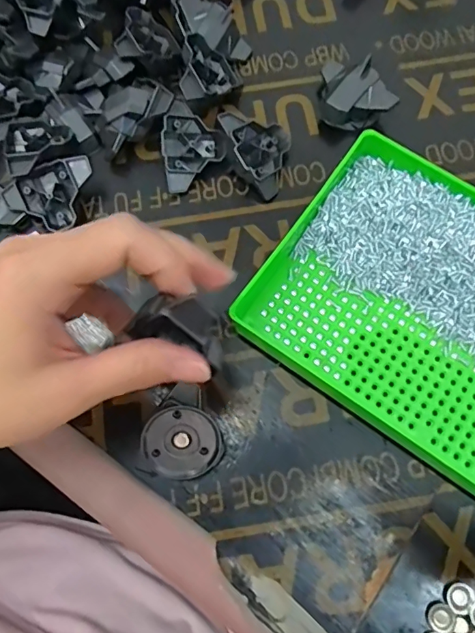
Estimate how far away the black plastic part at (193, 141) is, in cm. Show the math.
Edge pixels: (180, 99), (180, 194)
Physical size ~ 6.5 cm
Size in the image = 194 - 99 = 95 px
Focal length ~ 470 px
Distance = focal length * physical size / size in the image = 470 * 6.5 / 95 = 32.2 cm
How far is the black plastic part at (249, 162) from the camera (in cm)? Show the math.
Edge pixels: (219, 114), (270, 201)
Physical size ~ 6.7 cm
Size in the image = sqrt((270 - 219)**2 + (201 - 114)**2) = 101 px
Distance = focal length * physical size / size in the image = 470 * 6.7 / 101 = 31.2 cm
